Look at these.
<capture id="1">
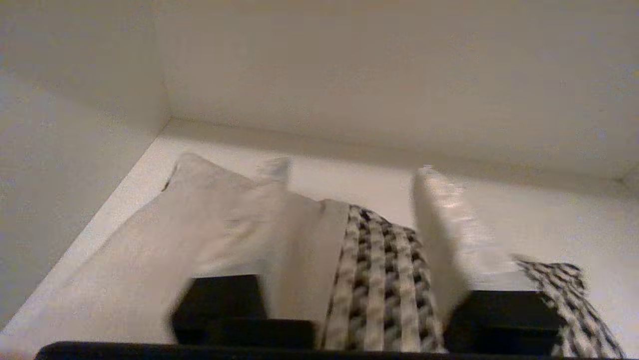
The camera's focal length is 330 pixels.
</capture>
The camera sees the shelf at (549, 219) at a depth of fifty centimetres.
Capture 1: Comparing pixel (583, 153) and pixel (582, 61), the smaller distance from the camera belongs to pixel (582, 61).
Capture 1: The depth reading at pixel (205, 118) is fifty-eight centimetres.
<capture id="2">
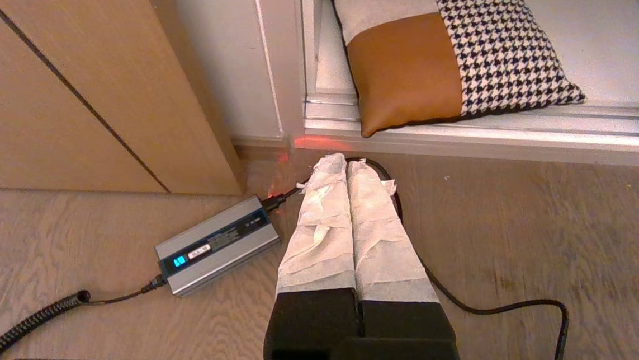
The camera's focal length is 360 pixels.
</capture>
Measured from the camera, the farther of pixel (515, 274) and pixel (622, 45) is pixel (622, 45).
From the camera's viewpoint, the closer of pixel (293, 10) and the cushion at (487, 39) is pixel (293, 10).
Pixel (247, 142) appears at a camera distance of seventy-nine centimetres.
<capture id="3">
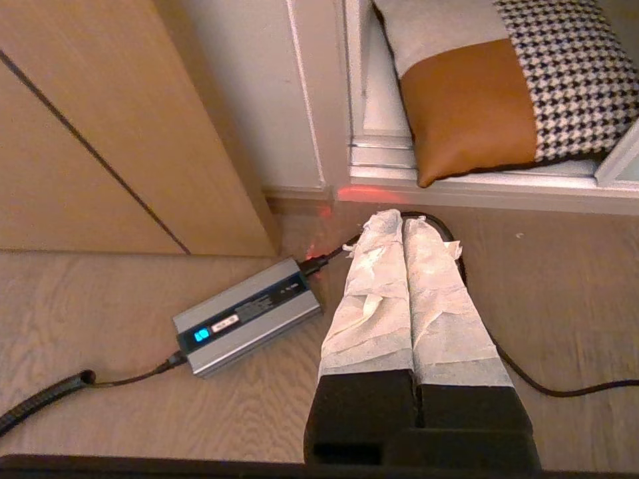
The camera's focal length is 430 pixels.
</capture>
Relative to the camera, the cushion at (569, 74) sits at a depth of sixty-seven centimetres.
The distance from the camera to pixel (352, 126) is seventy-seven centimetres.
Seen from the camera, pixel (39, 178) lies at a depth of sixty centimetres.
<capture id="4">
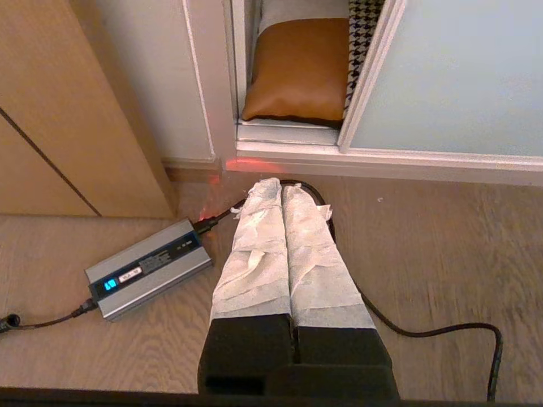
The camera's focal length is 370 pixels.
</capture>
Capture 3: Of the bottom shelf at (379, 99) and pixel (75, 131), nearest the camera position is pixel (75, 131).
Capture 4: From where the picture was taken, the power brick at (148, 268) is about sixty-eight centimetres away.
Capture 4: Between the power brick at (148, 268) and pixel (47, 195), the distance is twenty-four centimetres.
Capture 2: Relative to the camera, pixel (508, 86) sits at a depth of seventy-one centimetres.
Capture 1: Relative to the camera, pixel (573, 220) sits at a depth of fifty centimetres.
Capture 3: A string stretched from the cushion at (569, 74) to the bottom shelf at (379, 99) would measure thirty-four centimetres.
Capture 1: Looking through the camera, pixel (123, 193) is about forty-two centimetres away.
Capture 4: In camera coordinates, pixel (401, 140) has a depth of seventy-five centimetres.
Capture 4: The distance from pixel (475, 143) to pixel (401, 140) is fourteen centimetres.
